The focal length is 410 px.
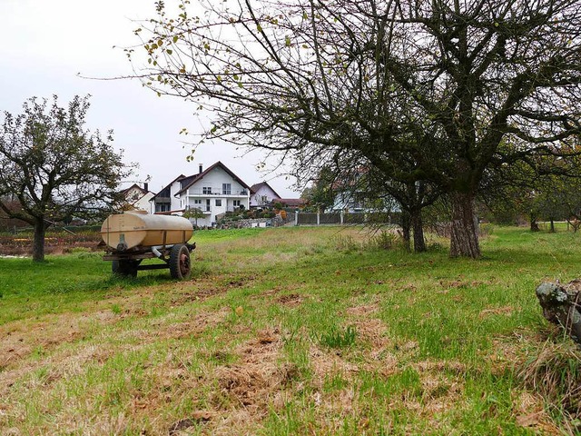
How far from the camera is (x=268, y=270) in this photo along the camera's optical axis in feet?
46.8

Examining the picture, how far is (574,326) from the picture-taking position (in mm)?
2570

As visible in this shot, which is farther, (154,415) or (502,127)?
(502,127)

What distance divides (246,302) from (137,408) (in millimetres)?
4170

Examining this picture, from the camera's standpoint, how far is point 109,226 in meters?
12.2

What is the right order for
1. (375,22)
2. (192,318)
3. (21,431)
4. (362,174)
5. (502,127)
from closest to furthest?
(21,431) → (192,318) → (375,22) → (502,127) → (362,174)

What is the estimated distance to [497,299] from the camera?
5.15 meters

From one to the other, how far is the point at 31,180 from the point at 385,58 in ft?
59.1

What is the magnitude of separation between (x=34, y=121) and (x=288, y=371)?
21779mm

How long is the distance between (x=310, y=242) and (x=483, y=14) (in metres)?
18.1

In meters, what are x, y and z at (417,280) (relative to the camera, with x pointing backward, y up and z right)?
(-8.26, -1.25, 2.54)

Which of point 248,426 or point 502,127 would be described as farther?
point 502,127

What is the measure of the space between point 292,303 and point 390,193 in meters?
11.1

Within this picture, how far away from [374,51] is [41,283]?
1171 cm

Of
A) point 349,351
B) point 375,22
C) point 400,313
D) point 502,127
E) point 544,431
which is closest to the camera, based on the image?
point 544,431

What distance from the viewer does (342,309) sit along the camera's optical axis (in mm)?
5375

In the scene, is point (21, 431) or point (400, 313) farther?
point (400, 313)

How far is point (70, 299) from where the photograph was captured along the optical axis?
990 centimetres

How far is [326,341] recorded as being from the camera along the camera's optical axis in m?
3.54

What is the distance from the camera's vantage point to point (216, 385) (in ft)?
8.93

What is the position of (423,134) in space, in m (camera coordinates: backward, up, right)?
(-10.75, 2.17, 3.47)

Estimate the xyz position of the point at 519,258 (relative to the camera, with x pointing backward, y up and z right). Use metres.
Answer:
(-12.56, -1.23, 7.00)

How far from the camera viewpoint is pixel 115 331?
17.9ft
